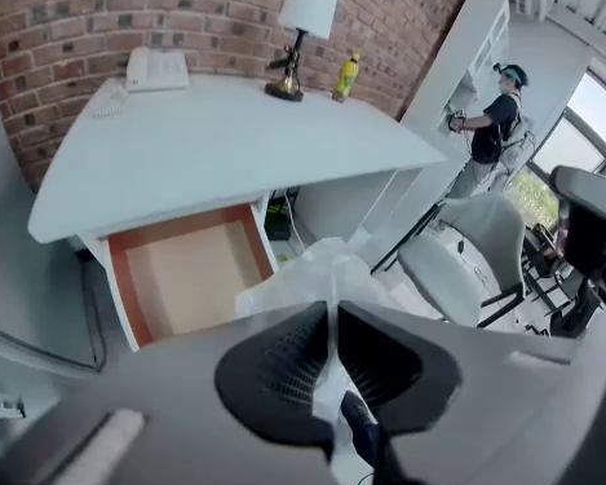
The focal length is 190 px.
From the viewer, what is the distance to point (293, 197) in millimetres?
1246

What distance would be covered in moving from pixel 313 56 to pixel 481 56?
4.406ft

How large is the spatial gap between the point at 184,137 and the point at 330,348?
35.5 centimetres

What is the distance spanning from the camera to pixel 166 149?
249mm

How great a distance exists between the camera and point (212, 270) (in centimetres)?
43.0

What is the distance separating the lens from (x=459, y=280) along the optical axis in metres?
0.66

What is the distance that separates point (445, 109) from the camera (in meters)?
1.26

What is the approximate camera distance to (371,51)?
0.68 m

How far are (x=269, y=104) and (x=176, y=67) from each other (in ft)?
0.95

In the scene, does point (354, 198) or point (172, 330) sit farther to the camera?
point (354, 198)

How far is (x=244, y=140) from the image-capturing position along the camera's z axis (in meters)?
0.32

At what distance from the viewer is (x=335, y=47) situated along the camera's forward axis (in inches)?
23.72

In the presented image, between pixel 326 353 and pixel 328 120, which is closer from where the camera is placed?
pixel 326 353

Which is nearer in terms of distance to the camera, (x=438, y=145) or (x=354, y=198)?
(x=354, y=198)

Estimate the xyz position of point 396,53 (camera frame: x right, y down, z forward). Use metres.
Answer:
(0.526, -1.124, 0.743)

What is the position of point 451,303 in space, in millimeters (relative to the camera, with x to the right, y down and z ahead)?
(521, 242, 580)

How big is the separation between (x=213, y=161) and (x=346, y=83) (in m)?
0.71

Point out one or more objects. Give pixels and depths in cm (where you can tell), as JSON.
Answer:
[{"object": "phone", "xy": [156, 70]}, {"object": "desk", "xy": [234, 139], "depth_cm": 31.0}, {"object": "drawer", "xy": [189, 268], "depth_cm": 40.9}, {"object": "yellow bottle", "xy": [346, 76], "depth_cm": 60.0}, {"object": "lamp", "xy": [308, 9]}]
